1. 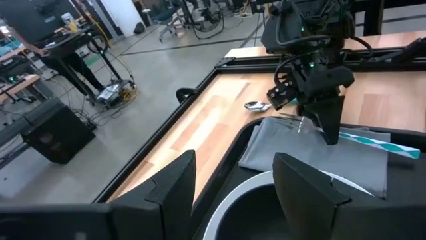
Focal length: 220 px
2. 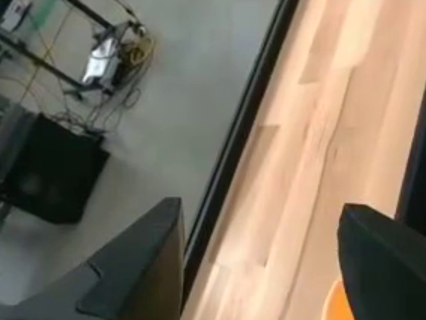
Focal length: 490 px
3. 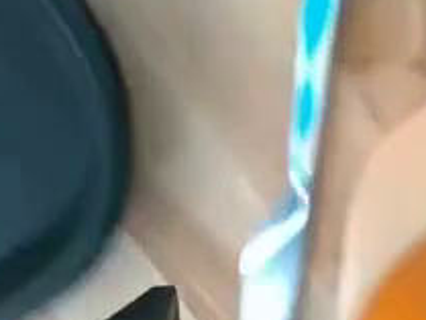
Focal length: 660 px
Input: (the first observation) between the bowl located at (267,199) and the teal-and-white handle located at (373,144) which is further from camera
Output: the teal-and-white handle
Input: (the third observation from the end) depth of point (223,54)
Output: 3.50 m
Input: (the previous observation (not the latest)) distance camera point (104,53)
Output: 3.83 m
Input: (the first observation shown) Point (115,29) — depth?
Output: 5.44 m
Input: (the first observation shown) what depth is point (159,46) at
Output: 5.05 m
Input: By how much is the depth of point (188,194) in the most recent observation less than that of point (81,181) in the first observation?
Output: 2.11 m
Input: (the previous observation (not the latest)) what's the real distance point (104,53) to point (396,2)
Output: 3.54 m
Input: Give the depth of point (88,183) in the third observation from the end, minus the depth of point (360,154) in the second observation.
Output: 1.77 m
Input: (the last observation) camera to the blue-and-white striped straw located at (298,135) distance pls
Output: 0.20 m
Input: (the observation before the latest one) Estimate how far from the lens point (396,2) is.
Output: 0.52 m
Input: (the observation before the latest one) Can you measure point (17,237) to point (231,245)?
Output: 3.71 m
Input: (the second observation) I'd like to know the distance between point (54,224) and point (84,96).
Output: 1.17 m
